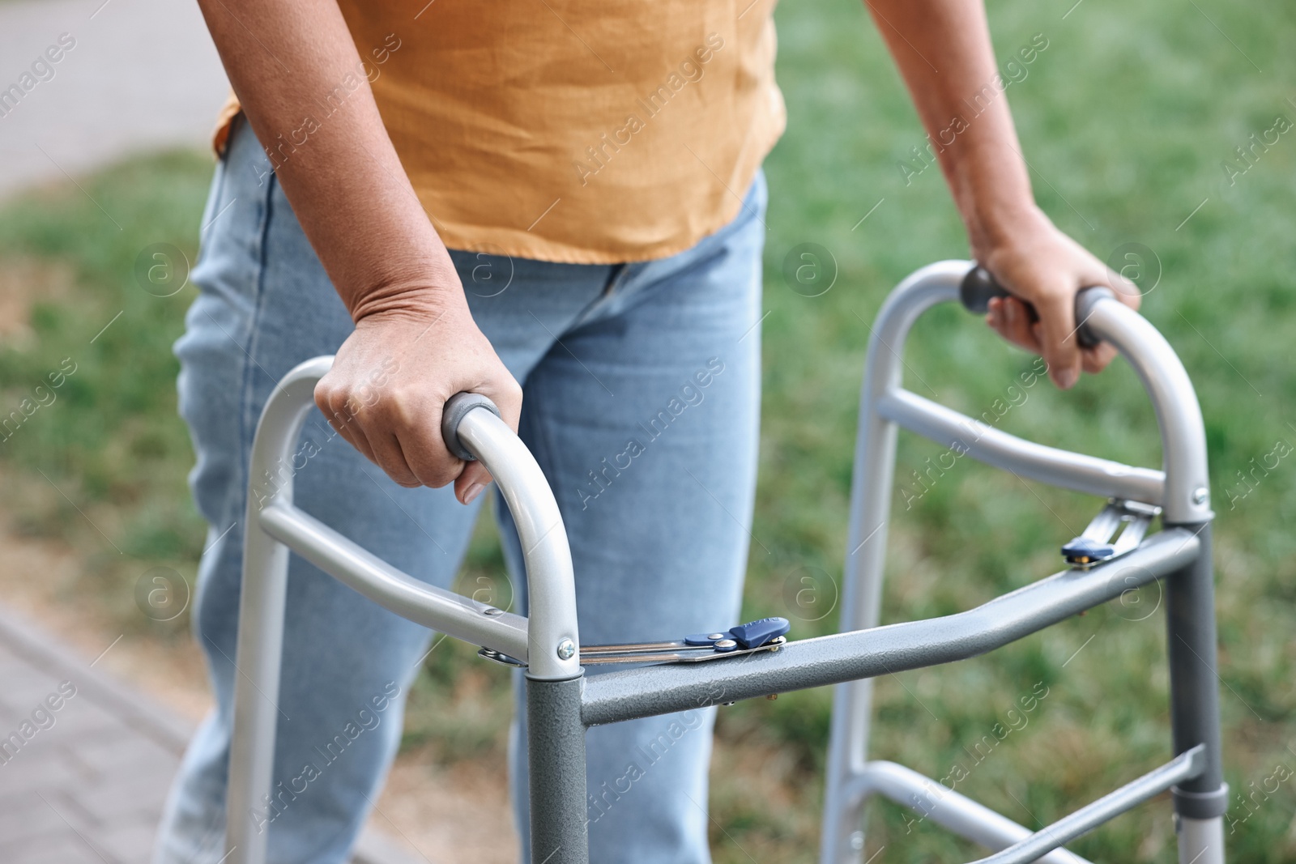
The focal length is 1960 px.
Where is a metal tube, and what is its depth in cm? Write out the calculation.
Position in the image: (883, 643)
Edge pixels: (582, 715), (1199, 550)
Size in pixels = √((1199 − 582)² + (715 − 550)²) = 639 px
Physical size ≈ 40.0 cm
Depth = focal length × physical size / size in pixels = 1960 × 40.0 / 639 = 122.7 cm
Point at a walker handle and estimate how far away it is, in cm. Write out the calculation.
Position in the image: (991, 289)
Edge pixels: (959, 285), (1089, 313)
Size in pixels = √((1089 − 959)² + (313 − 285)²) = 133 px
Physical size ≈ 10.5 cm
Depth = focal length × physical size / size in pixels = 1960 × 10.5 / 133 = 154.7 cm
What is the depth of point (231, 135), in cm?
145.8
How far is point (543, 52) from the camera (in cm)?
135.9
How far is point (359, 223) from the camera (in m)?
1.221
